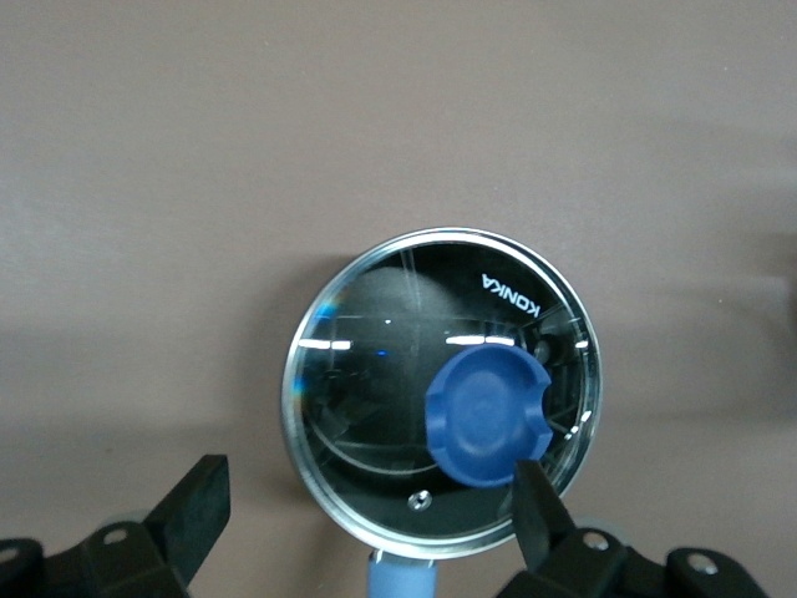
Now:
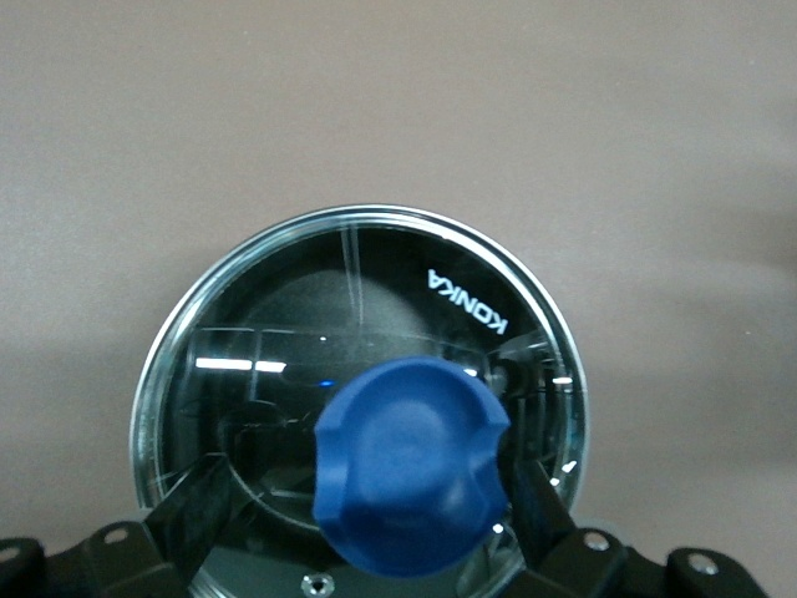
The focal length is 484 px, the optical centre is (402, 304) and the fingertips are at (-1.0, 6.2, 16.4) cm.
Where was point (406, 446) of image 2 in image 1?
[482, 402]
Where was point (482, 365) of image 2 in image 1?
[518, 336]
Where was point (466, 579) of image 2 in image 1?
[505, 505]
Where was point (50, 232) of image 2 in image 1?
[160, 249]
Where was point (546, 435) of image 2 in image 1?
[568, 391]
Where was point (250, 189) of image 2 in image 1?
[314, 204]
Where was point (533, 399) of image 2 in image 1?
[570, 365]
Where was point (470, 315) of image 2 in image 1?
[513, 305]
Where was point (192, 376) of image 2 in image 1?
[313, 364]
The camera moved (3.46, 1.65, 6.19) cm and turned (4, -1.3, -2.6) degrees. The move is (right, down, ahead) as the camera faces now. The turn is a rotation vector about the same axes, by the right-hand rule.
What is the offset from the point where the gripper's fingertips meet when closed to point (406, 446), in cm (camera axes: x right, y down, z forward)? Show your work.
Match in image 1: (482, 402)
Lens distortion: small
With the camera's turn undone = (482, 402) rotated by (-4, 1.3, 2.6) degrees = (489, 442)
Parallax in x = 489 - 406 = 83 px
Pixels from centre = 489 - 402 = 87 px
Depth = (focal length * move right - pixels from centre * move ahead) / parallax = (484 * 3.46 - 87 * 6.19) / 83 = (1674.64 - 538.53) / 83 = 1136.11 / 83 = 13.7 cm
Right of the camera = (x - centre x) * depth / focal length = (406 - 402) * 13.7 / 484 = 0.1 cm
Down from the camera = (y - centre y) * depth / focal length = (446 - 304) * 13.7 / 484 = 4.0 cm
Offset = (right, down, depth) - fingertips = (0.1, 4.0, 13.7) - (-1.0, 6.2, 16.4) = (1.1, -2.2, -2.7) cm
Between the fingers? no
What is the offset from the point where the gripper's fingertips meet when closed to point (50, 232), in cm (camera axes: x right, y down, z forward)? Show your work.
Match in image 1: (160, 249)
Lens distortion: small
With the camera's turn undone = (160, 249) rotated by (-4, 1.3, 2.6) degrees = (177, 273)
Parallax in x = 177 - 50 = 127 px
Pixels from centre = 177 - 402 = -225 px
Depth = (focal length * move right - pixels from centre * move ahead) / parallax = (484 * 3.46 - (-225) * 6.19) / 127 = (1674.64 - (-1392.75)) / 127 = 3067.39 / 127 = 24.2 cm
Right of the camera: about -17.8 cm
Down from the camera: about -3.6 cm
Offset = (right, down, depth) - fingertips = (-17.8, -3.6, 24.2) - (-1.0, 6.2, 16.4) = (-16.8, -9.8, 7.8) cm
Between the fingers? no
